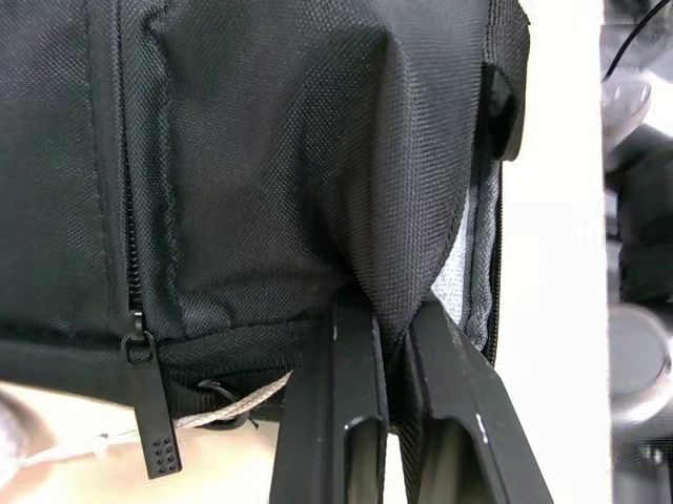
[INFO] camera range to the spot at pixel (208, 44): 9.0 centimeters
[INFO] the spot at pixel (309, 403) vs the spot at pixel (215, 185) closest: the spot at pixel (309, 403)
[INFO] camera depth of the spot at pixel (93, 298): 11.4 centimeters
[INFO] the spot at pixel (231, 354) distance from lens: 10.6 centimeters
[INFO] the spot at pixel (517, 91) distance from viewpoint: 9.5 centimeters
